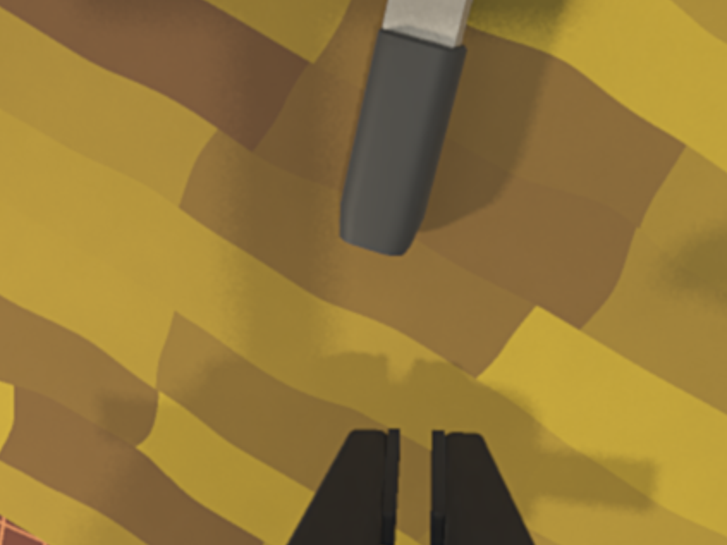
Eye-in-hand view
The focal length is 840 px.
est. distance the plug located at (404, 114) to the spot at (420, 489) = 8.0 cm
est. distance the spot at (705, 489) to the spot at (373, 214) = 8.3 cm
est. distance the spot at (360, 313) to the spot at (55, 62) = 7.7 cm
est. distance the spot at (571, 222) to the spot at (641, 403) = 3.7 cm
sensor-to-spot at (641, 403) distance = 15.6 cm
